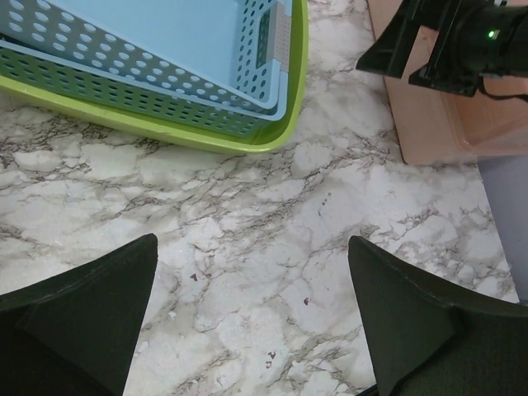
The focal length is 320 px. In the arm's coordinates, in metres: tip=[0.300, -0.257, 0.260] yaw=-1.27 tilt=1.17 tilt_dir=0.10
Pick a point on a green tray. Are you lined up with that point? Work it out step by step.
Green tray: at (275, 134)
Where the gripper would land if it went straight down: (168, 266)
Offset right in the image: about 0.102 m
Offset up in the image: about 0.152 m
Image right, in the arm's axes = (cos(yaw), sin(yaw)) = (cos(-1.27), sin(-1.27)) = (0.296, -0.955)
Image up, in the arm's axes = (-sin(yaw), cos(yaw)) = (0.955, 0.296)
Move = offset right * image right + offset up * image up = 0.102 * (0.296, -0.955) + 0.152 * (0.955, 0.296) = (0.175, -0.052) m
Target = tip + move = (0.300, -0.257) + (0.175, -0.052) = (0.475, -0.309) m
Distance to move = sqrt(0.175^2 + (-0.052)^2) = 0.183 m
Lined up (within 0.02 m)? 0.183 >= 0.02, so no
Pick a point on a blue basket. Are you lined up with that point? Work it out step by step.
Blue basket: at (217, 51)
Where the gripper would land if it went straight down: (168, 266)
Offset right in the image: about 0.036 m
Offset up in the image: about 0.267 m
Image right, in the arm's axes = (cos(yaw), sin(yaw)) = (cos(-1.27), sin(-1.27)) = (0.296, -0.955)
Image up, in the arm's axes = (-sin(yaw), cos(yaw)) = (0.955, 0.296)
Move = offset right * image right + offset up * image up = 0.036 * (0.296, -0.955) + 0.267 * (0.955, 0.296) = (0.266, 0.045) m
Target = tip + move = (0.300, -0.257) + (0.266, 0.045) = (0.566, -0.212) m
Distance to move = sqrt(0.266^2 + 0.045^2) = 0.270 m
Lined up (within 0.02 m)? 0.270 >= 0.02, so no
